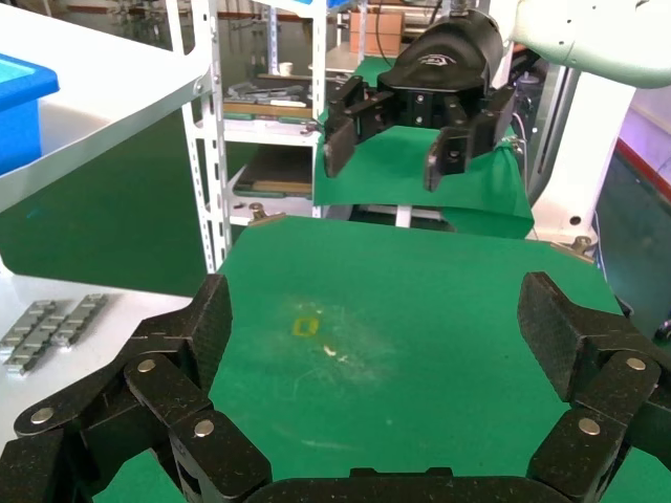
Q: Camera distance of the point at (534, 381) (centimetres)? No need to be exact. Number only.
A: 51
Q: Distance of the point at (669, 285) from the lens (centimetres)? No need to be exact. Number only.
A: 198
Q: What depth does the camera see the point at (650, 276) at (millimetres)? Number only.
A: 2041
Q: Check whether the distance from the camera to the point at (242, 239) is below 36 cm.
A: No
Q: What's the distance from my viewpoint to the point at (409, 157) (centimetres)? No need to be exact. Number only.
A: 127
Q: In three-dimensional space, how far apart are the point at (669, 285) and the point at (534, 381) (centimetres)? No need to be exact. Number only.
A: 194
